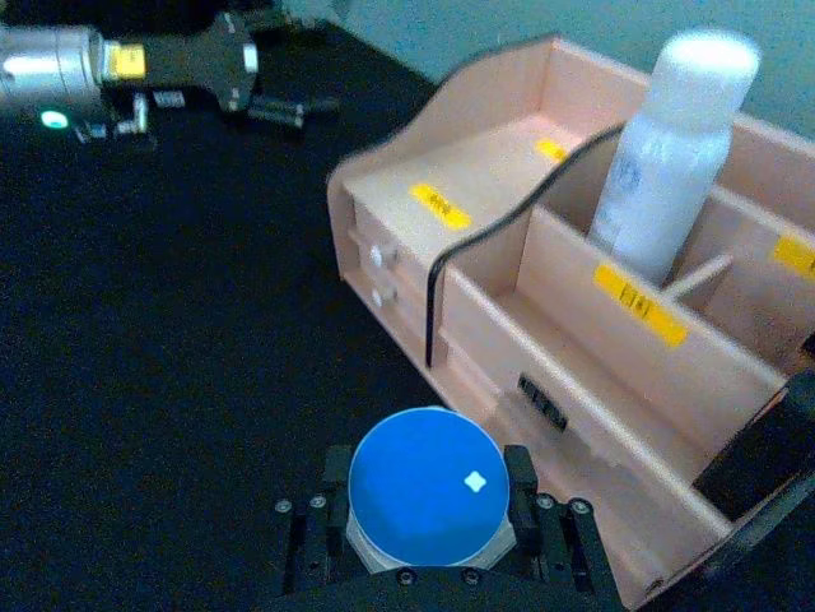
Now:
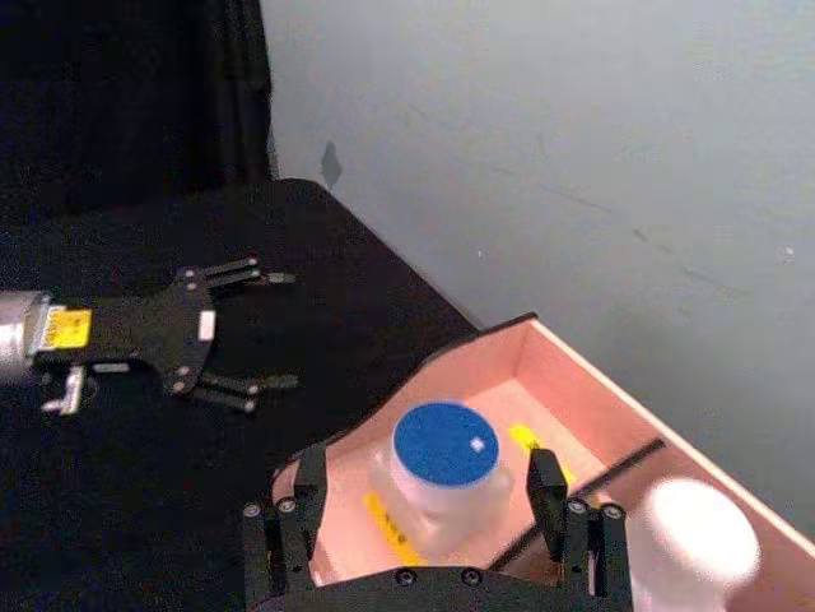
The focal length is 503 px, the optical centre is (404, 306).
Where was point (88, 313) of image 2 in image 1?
[140, 49]
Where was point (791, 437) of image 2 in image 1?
[801, 124]
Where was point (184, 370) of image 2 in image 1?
[235, 93]
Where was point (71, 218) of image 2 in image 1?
hidden
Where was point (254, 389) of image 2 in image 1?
[301, 108]
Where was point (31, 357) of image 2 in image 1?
[99, 85]
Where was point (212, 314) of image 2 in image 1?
[254, 50]
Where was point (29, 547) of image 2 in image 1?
[119, 283]
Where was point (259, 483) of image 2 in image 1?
[308, 237]
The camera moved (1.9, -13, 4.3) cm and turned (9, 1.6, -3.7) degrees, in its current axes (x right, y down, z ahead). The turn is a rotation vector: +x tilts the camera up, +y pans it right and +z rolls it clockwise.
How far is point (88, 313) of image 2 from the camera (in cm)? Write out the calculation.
Same point in image 1: (140, 49)
Lens distortion: small
Corrected for the turn = (140, 49) rotated by (-9, -1.6, 3.7) degrees = (154, 123)
Shift in y = 123 - 313 = -190 px
Pixels from centre = 123 - 306 = -183 px
Depth = (focal length * move down - pixels from centre * move ahead) / shift = (503 * (-13) - (-183) * 4.3) / (-190) = (-6539 - (-786.9)) / (-190) = -5752.1 / (-190) = 30.3 cm
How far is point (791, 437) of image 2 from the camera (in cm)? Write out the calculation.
Same point in image 1: (801, 124)
Lens distortion: small
Corrected for the turn = (801, 124) rotated by (-9, -1.6, 3.7) degrees = (772, 236)
Shift in y = 236 - 437 = -201 px
Pixels from centre = 236 - 306 = -70 px
Depth = (focal length * move down - pixels from centre * move ahead) / shift = (503 * (-13) - (-70) * 4.3) / (-201) = (-6539 - (-301)) / (-201) = -6238 / (-201) = 31.0 cm
